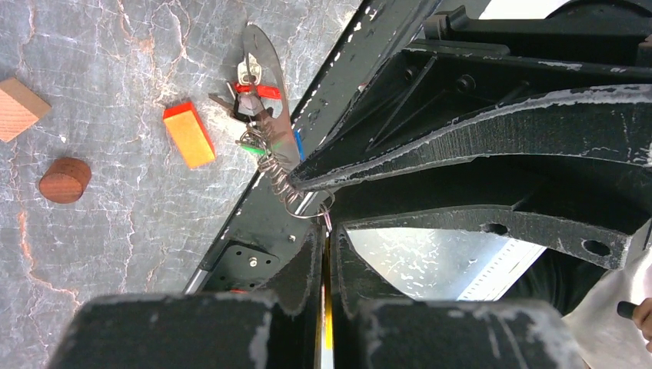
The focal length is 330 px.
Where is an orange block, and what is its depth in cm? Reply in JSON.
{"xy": [186, 130], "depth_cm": 28.0}
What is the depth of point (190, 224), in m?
0.353
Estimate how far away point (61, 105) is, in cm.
26.1
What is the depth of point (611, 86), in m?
0.082
